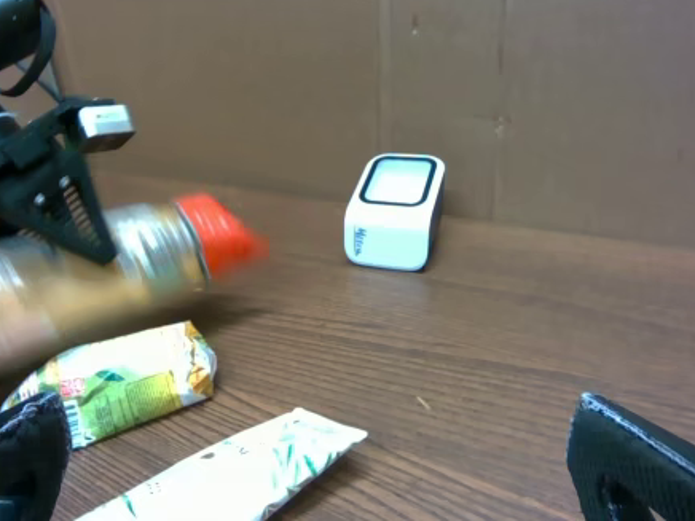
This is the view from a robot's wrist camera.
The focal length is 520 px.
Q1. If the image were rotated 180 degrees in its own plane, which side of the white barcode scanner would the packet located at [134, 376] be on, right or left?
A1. right

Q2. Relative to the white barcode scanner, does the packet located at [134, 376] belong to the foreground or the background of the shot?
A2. the foreground

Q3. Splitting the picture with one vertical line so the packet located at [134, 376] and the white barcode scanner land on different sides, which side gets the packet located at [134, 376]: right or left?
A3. left

